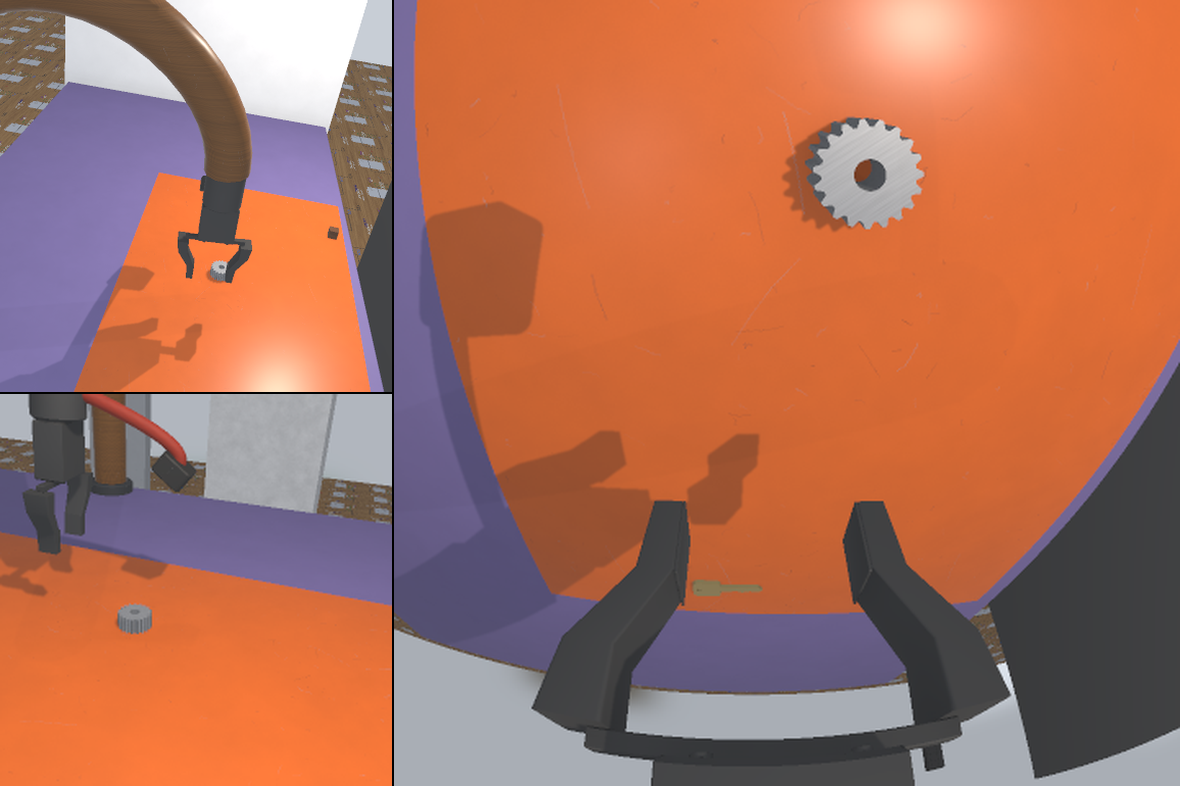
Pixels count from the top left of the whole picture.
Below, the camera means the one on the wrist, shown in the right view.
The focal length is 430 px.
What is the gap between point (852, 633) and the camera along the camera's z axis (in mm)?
401

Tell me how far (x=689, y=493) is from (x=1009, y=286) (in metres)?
0.20

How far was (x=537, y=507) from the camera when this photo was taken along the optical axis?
0.777 feet

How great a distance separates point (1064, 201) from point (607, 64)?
185mm

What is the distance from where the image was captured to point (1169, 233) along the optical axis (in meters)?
0.16

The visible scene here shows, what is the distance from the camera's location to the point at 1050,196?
147mm

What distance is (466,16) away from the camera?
0.260 feet

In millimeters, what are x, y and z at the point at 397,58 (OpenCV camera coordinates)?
(-143, -130, 79)

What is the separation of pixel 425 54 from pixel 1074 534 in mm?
821

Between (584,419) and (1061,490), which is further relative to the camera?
(1061,490)

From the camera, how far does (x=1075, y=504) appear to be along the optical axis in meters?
0.30

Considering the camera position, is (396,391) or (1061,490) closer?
(396,391)

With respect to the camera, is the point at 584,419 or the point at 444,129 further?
the point at 584,419

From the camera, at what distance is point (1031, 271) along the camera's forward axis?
6.63 inches

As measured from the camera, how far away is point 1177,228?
155 millimetres

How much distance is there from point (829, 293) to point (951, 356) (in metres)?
0.07

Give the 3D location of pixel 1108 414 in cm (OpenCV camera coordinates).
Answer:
(21.4, 1.3, 23.3)
